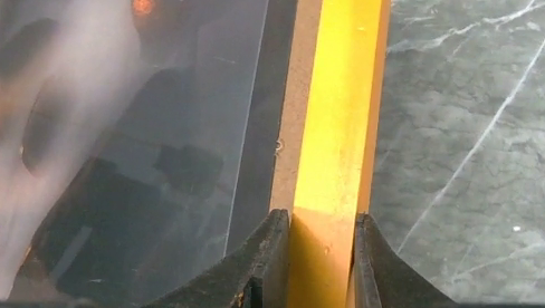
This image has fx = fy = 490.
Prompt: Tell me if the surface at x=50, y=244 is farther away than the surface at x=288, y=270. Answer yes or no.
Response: yes

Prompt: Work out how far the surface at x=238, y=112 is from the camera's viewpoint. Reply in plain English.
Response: The camera is 21.1 cm from the surface at x=238, y=112.

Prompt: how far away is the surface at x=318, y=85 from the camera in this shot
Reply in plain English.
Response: 15.4 cm from the camera.

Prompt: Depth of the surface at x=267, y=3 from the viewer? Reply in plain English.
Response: 21.4 cm or so.

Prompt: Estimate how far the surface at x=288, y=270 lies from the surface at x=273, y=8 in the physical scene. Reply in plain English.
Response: Roughly 12.3 cm.

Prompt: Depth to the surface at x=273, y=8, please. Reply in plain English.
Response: I'd estimate 21.3 cm.

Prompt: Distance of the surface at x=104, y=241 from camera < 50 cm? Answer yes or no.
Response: yes

